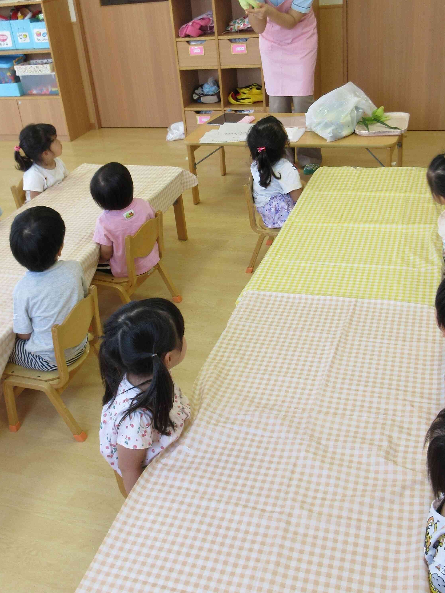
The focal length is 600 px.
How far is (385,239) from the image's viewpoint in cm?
225

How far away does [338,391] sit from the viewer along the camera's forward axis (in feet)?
5.15

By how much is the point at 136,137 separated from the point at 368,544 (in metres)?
4.82

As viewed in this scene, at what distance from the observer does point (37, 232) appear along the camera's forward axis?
2.01 metres

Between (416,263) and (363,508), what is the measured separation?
106cm

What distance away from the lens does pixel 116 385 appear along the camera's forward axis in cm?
145

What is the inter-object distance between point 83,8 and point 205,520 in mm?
5273

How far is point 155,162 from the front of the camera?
4768mm

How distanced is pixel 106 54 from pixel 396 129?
10.6 feet

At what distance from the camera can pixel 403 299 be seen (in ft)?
6.23

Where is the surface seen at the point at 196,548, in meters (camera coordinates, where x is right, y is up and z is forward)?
(-0.05, -0.50, 1.20)

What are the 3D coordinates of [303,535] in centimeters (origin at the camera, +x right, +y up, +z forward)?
(16, -48, 121)

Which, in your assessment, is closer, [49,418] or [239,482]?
[239,482]

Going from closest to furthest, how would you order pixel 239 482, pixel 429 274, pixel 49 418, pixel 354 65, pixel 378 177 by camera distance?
pixel 239 482, pixel 429 274, pixel 49 418, pixel 378 177, pixel 354 65

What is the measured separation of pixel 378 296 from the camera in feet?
6.33

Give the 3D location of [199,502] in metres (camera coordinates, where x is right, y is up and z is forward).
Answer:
(-0.05, -0.44, 1.30)

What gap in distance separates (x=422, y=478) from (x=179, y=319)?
65cm

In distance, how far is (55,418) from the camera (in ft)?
7.77

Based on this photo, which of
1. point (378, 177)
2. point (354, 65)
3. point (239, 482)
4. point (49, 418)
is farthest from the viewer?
point (354, 65)

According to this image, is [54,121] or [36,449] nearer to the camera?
[36,449]

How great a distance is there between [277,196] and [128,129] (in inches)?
129

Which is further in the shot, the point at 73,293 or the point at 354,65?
the point at 354,65

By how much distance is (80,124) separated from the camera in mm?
5716
